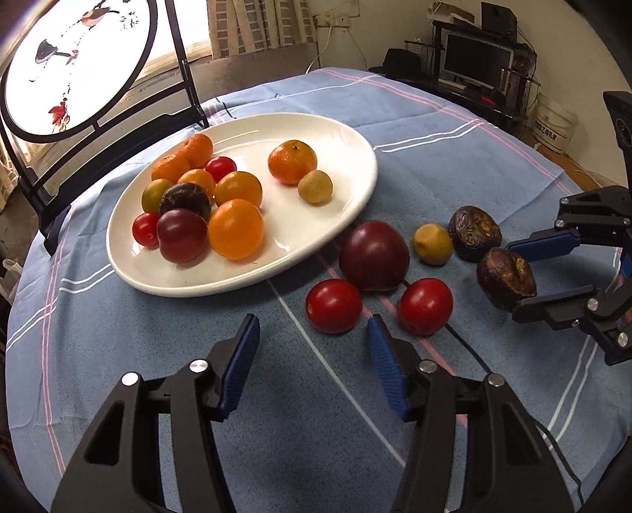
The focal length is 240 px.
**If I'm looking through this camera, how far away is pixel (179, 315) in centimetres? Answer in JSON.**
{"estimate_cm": 14.6}

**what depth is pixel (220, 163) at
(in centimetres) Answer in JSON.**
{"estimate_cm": 20.6}

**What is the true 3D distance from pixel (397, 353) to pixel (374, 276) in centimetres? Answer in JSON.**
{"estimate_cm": 4.9}

